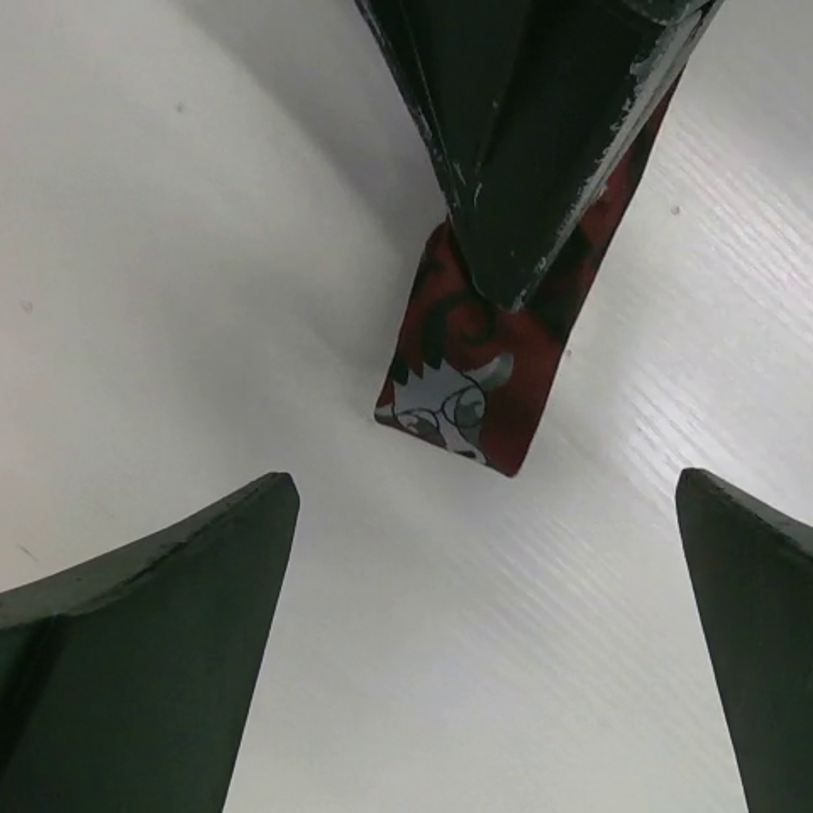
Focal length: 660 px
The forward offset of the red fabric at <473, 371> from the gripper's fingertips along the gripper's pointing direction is 34 mm.
